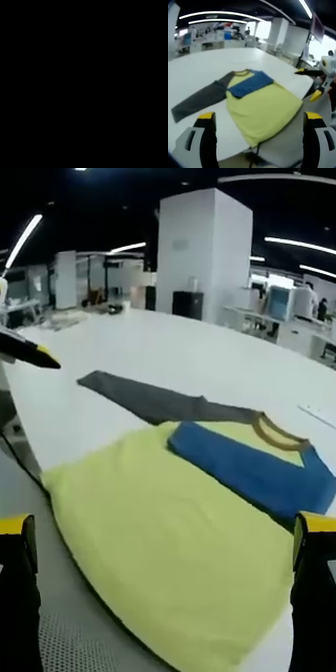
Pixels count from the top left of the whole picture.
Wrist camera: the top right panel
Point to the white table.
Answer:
[189,73]

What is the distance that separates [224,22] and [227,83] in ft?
21.523

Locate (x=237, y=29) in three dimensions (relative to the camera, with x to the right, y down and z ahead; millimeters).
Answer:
(-1125, -3771, 4178)

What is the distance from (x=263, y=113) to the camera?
0.292m

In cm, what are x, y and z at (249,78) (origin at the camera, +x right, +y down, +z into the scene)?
(-1.5, -3.5, 47.6)

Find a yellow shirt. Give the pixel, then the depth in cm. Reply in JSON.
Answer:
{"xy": [263, 108], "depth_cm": 31.4}

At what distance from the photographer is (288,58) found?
4.439 metres

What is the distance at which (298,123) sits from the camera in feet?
0.823

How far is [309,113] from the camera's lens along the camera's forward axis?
0.080m

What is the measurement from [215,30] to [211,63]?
5.757 m

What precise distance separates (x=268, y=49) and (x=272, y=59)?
142.18 inches

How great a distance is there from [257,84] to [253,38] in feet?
7.676

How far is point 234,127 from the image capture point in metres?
0.227

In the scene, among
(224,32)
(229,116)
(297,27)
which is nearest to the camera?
(229,116)

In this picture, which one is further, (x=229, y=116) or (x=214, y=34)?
(x=214, y=34)

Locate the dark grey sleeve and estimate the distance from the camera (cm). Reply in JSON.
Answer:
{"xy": [196, 101], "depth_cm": 26.8}

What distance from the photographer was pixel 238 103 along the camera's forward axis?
31.5cm

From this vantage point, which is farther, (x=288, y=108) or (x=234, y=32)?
(x=234, y=32)

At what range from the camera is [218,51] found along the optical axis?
88.1cm

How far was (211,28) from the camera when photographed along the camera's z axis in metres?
3.885
